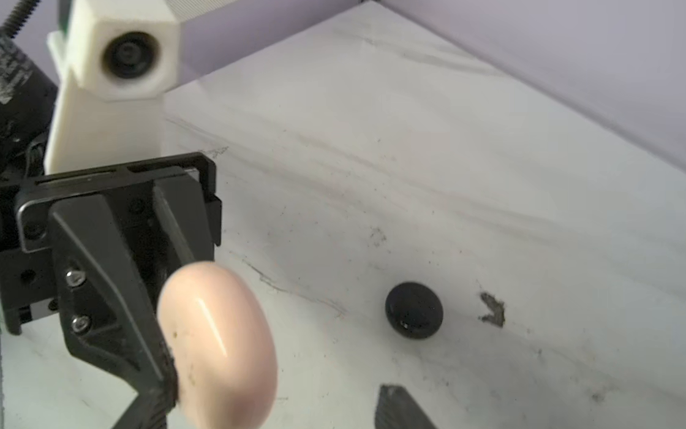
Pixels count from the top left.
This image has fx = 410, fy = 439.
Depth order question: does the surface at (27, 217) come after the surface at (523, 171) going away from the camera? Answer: no
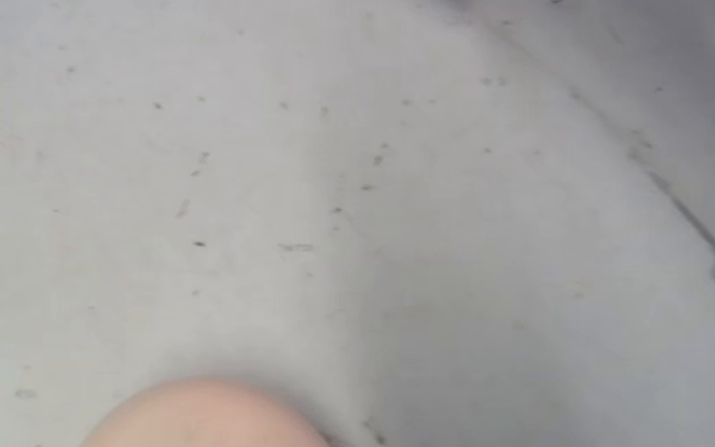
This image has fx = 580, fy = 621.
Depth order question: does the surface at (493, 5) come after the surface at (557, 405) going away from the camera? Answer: yes
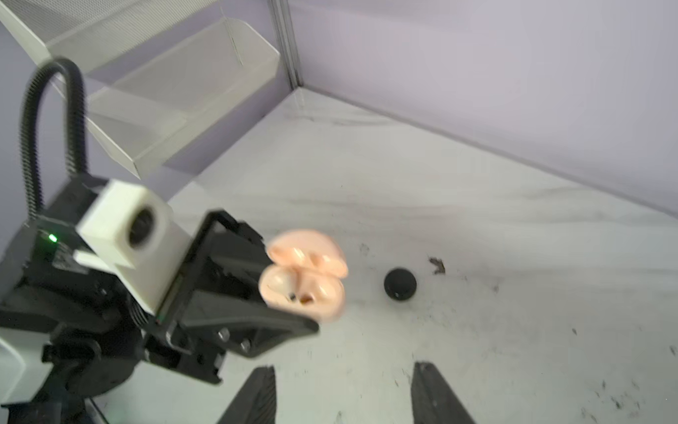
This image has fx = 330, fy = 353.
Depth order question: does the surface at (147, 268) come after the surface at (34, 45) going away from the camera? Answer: no
